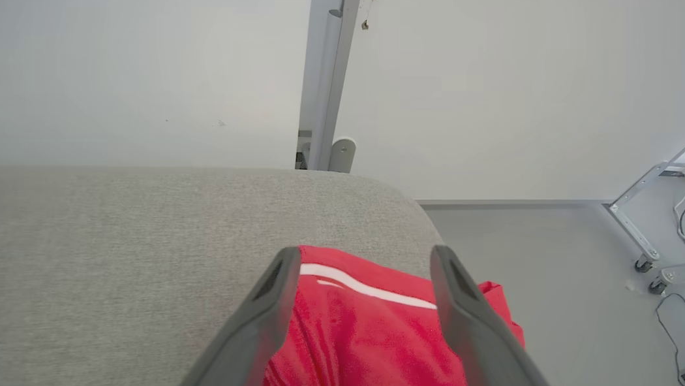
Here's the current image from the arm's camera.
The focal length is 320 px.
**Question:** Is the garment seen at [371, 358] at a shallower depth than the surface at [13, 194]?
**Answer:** Yes.

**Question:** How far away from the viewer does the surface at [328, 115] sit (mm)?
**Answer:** 592 millimeters.

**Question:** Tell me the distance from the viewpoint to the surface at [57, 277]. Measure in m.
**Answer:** 0.234 meters.

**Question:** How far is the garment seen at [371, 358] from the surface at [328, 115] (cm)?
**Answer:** 47.3 centimeters.

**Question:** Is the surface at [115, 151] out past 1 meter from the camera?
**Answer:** No.

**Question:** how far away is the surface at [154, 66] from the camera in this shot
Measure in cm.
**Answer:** 38.6 centimeters.

